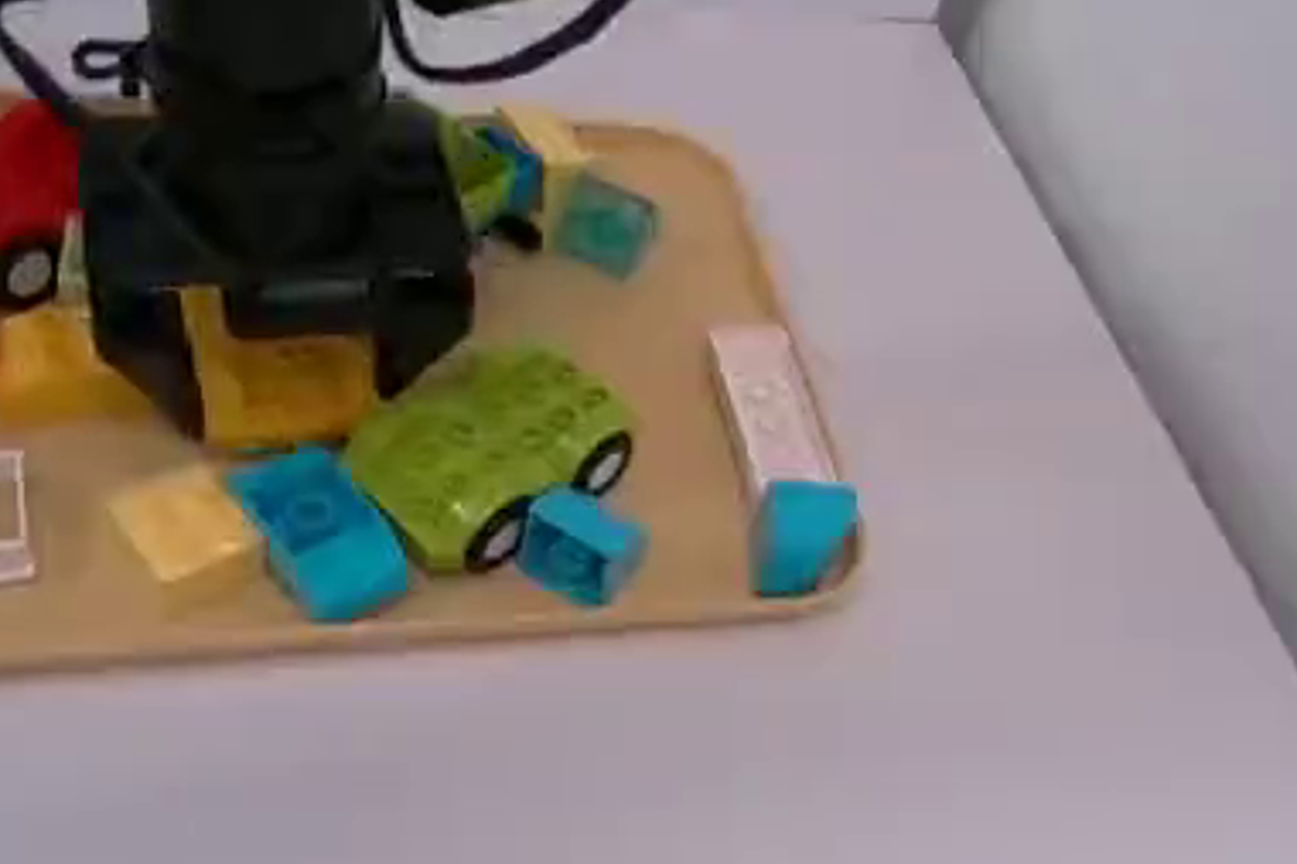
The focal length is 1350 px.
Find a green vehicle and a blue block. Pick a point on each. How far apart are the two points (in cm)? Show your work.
Green vehicle: at (503, 428), depth ≈ 45.3 cm
Blue block: at (336, 551), depth ≈ 40.6 cm
Difference in the image plane ≈ 5.7 cm
Depth difference = 45.3 - 40.6 = 4.7 cm
Straight-line distance = √(difference in the image plane² + depth difference²) = √(5.7² + 4.7²) = 7.4 cm
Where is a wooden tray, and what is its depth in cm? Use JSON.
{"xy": [93, 616], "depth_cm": 39.5}
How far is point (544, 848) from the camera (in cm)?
38.8
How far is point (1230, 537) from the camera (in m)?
0.584
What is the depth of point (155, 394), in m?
0.402
